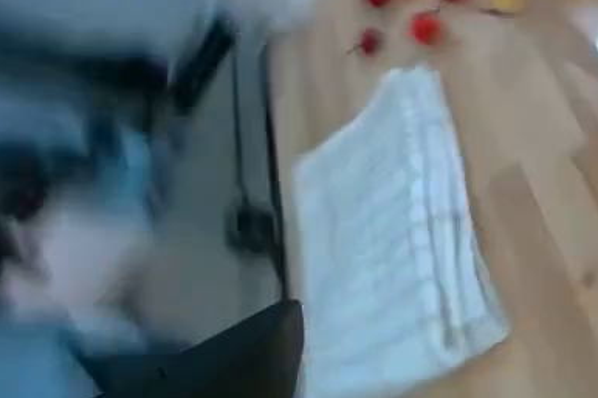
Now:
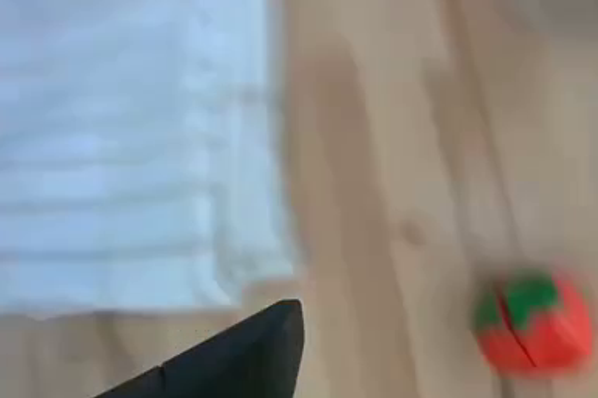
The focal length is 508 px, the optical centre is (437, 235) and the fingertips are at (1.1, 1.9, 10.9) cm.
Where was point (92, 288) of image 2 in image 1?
[370, 375]
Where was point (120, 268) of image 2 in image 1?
[385, 356]
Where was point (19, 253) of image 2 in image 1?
[333, 363]
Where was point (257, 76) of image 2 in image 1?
[461, 202]
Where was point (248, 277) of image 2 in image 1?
[468, 342]
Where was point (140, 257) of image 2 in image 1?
[396, 344]
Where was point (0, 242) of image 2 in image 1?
[324, 360]
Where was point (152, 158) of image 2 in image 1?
[398, 274]
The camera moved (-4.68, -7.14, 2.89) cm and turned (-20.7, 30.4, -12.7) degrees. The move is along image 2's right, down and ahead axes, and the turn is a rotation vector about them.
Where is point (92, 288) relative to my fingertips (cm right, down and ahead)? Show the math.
Same point in image 1: (370, 375)
Lens distortion: small
Corrected for the turn = (370, 375) rotated by (20.7, -30.4, 12.7) degrees = (32, 138)
Disparity in y = 138 - 288 = -150 px
Pixels from centre = 138 - 235 = -97 px
Depth = (focal length · move down - pixels from centre · move ahead) / disparity = (508 · (-7.14) - (-97) · 2.89) / (-150) = (-3627.12 - (-280.33)) / (-150) = -3346.79 / (-150) = 22.3 cm
Right of the camera ≈ -15.4 cm
Down from the camera ≈ 2.4 cm
From the fingertips = (right, down, depth) - fingertips = (-15.4, 2.4, 22.3) - (1.1, 1.9, 10.9) = (-16.5, 0.5, 11.4) cm
Would the fingertips close on that exact spot? no
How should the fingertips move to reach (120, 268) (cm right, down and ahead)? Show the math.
Same point in image 1: (385, 356)
Lens distortion: small
Corrected for the turn = (385, 356) rotated by (20.7, -30.4, 12.7) degrees = (57, 120)
Disparity in y = 120 - 268 = -148 px
Pixels from centre = 120 - 235 = -115 px
Depth = (focal length · move down - pixels from centre · move ahead) / disparity = (508 · (-7.14) - (-115) · 2.89) / (-148) = (-3627.12 - (-332.35)) / (-148) = -3294.77 / (-148) = 22.3 cm
Right of the camera ≈ -14.1 cm
Down from the camera ≈ 1.5 cm
From the fingertips = (right, down, depth) - fingertips = (-14.1, 1.5, 22.3) - (1.1, 1.9, 10.9) = (-15.2, -0.4, 11.4) cm
Would the fingertips close on that exact spot? no
